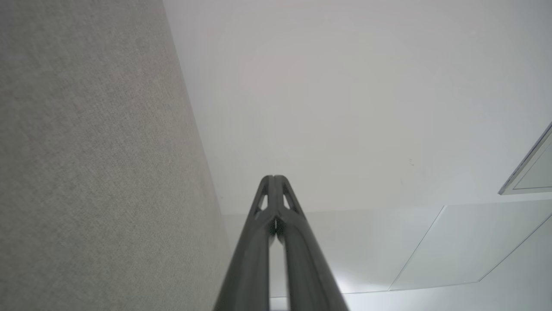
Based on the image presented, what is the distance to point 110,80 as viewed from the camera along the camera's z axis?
0.639ft

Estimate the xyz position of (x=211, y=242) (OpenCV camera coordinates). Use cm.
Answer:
(-14.7, 22.5, 50.0)

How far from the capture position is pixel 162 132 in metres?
0.28

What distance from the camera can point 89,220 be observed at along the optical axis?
16.7 cm

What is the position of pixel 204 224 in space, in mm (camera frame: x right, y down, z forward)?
(-147, 161, 448)

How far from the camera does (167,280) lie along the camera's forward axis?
0.28m

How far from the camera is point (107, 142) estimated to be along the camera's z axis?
187 millimetres

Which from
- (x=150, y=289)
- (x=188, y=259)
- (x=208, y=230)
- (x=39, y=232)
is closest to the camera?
(x=39, y=232)

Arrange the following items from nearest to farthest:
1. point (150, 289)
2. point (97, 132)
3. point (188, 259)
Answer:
point (97, 132)
point (150, 289)
point (188, 259)

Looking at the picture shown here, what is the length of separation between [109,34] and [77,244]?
0.18 m

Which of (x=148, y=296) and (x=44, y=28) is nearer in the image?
(x=44, y=28)

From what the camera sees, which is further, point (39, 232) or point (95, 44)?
point (95, 44)

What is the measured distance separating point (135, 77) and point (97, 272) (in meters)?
0.19

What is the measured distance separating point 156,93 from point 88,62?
10.6 centimetres

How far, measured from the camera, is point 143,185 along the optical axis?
0.772 ft

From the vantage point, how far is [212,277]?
0.49 m

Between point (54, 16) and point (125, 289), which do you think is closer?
point (54, 16)

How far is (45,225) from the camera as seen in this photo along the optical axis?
13.3cm

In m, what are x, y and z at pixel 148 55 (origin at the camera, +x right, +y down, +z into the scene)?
(-0.155, -0.115, 0.262)

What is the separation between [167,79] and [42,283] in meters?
0.26

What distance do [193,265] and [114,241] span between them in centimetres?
21.9

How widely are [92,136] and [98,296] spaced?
13.5 centimetres

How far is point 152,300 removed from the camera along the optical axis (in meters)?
0.24
